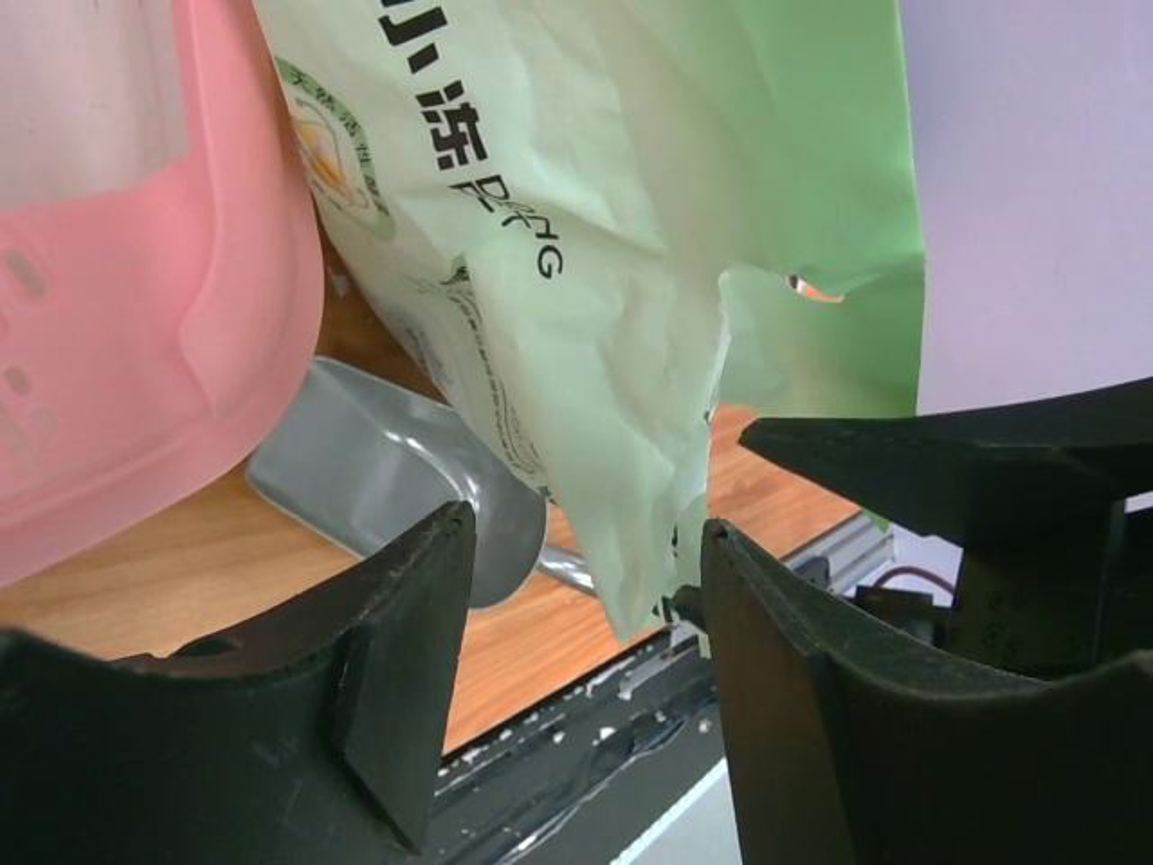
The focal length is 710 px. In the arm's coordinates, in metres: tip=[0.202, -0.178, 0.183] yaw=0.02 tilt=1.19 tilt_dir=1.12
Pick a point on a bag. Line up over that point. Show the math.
Bag: at (582, 197)
Where the gripper would land: (237, 509)
Gap right in the image ≈ -0.007 m (measured parallel to the ground, though from here the point appears right of the landing spot)
Gap up in the image ≈ 0.069 m
Image right, in the arm's axes = (cos(yaw), sin(yaw)) = (cos(0.02), sin(0.02)) = (1.000, 0.020)
Image up, in the arm's axes = (-sin(yaw), cos(yaw)) = (-0.020, 1.000)
Move = gap right × image right + gap up × image up = -0.007 × (1.000, 0.020) + 0.069 × (-0.020, 1.000) = (-0.008, 0.069) m
Target = tip + move = (0.202, -0.178) + (-0.008, 0.069) = (0.194, -0.109) m
Distance to move = √((-0.008)² + 0.069²) = 0.069 m
Already lined up (within 0.02 m)? 0.069 ≥ 0.02, so no
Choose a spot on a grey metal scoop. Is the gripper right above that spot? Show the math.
Grey metal scoop: at (366, 455)
Where the gripper would land: (237, 509)
Gap right in the image ≈ 0.048 m
Gap up in the image ≈ 0.024 m
Image right, in the arm's axes = (cos(yaw), sin(yaw)) = (cos(0.02), sin(0.02)) = (1.000, 0.020)
Image up, in the arm's axes = (-sin(yaw), cos(yaw)) = (-0.020, 1.000)
Move = gap right × image right + gap up × image up = 0.048 × (1.000, 0.020) + 0.024 × (-0.020, 1.000) = (0.048, 0.025) m
Target = tip + move = (0.202, -0.178) + (0.048, 0.025) = (0.250, -0.153) m
Distance to move = √(0.048² + 0.025²) = 0.054 m
Lined up (within 0.02 m)? 0.054 ≥ 0.02, so no
